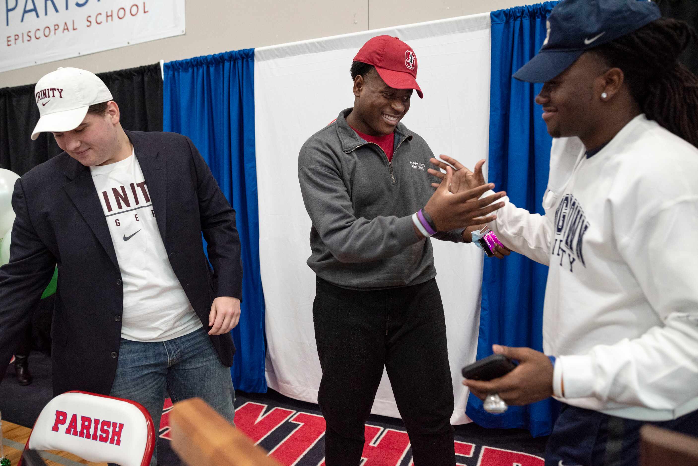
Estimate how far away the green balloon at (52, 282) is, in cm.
267.4
